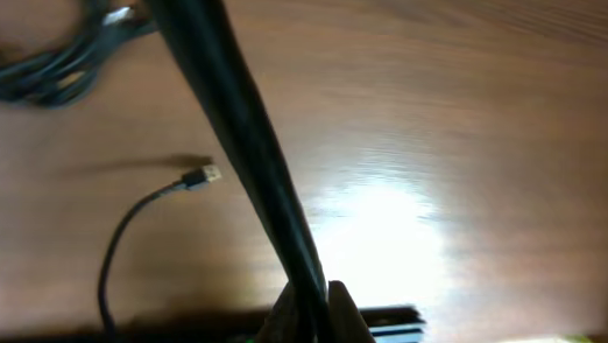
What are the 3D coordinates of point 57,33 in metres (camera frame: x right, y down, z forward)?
(-0.186, -0.105, 0.290)

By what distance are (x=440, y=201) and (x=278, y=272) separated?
189mm

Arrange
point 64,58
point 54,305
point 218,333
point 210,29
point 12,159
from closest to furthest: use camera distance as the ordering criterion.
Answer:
point 210,29, point 64,58, point 12,159, point 54,305, point 218,333

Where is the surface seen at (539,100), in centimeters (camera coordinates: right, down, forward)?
(25.1, -7.5, 39.0)

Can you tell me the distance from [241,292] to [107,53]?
0.831ft

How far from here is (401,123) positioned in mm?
367

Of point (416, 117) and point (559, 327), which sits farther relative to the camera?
point (559, 327)

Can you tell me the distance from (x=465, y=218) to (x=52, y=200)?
1.336 ft

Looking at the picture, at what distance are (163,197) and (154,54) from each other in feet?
0.409

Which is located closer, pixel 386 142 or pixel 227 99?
pixel 227 99

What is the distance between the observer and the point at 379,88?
1.153ft

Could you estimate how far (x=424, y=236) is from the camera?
16.35 inches

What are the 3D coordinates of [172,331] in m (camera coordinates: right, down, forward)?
(-0.134, 0.165, 0.393)

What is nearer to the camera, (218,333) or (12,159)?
(12,159)

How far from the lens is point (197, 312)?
1.284ft

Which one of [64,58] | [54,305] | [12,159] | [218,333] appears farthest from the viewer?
[218,333]

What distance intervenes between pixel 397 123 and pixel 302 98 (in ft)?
0.322

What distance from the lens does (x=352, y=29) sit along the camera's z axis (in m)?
0.330

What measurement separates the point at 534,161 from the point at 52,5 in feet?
1.562

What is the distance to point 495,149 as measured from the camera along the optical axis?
0.398 metres

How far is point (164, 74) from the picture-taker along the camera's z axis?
0.313 m

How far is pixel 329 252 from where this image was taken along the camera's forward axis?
0.398 meters

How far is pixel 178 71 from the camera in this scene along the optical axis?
315mm
